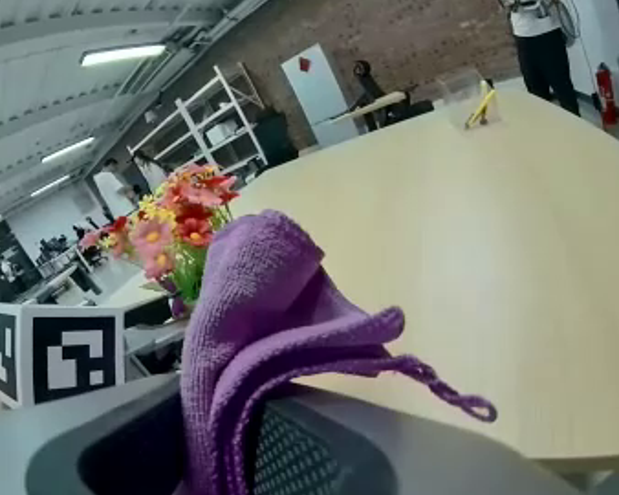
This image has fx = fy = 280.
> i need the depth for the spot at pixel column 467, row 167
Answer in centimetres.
I'd estimate 45.1 cm.
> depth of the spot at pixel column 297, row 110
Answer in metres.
I'd say 4.042 m.
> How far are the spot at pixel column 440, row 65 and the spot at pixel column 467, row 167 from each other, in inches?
Just about 144.9 in.
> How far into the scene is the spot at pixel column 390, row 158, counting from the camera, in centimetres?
The spot at pixel column 390, row 158 sits about 66.1 cm away.
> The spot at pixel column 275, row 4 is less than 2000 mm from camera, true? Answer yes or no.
no
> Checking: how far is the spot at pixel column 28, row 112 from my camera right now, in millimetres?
It's roughly 2427 mm from the lens.
